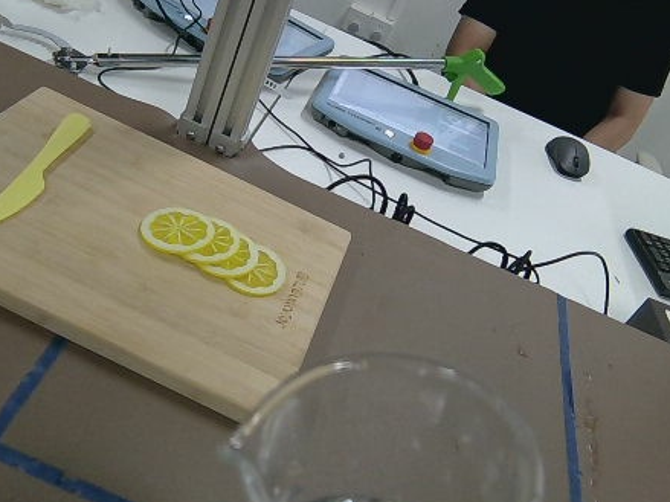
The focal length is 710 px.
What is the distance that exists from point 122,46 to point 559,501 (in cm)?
81.7

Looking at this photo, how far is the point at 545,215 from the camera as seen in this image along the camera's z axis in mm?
1091

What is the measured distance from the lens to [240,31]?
0.623m

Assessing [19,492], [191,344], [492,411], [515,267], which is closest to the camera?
[492,411]

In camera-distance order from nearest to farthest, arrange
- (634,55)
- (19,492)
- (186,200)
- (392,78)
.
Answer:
(19,492)
(186,200)
(392,78)
(634,55)

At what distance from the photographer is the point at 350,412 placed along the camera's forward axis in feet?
0.591

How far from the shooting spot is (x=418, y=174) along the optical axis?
3.411ft

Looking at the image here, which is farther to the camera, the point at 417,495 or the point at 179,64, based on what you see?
the point at 179,64

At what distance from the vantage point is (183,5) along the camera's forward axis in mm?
1102

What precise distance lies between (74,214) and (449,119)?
2.419ft

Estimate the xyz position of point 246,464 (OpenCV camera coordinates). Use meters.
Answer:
(-0.018, 0.044, 0.147)

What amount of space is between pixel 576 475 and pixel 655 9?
1.237 metres

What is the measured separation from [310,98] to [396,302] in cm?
53.0

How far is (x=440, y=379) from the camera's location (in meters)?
0.181

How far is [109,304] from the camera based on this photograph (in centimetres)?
50.4

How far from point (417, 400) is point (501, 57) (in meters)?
1.533

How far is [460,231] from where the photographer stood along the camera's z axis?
0.971m

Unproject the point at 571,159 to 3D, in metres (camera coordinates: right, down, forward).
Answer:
(0.411, -0.160, 1.233)

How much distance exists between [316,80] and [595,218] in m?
0.505

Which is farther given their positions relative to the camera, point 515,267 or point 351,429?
point 515,267

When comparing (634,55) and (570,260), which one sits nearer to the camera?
(570,260)

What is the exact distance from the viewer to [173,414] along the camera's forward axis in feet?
1.576

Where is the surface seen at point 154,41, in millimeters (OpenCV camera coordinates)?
(-273, -317, 1046)
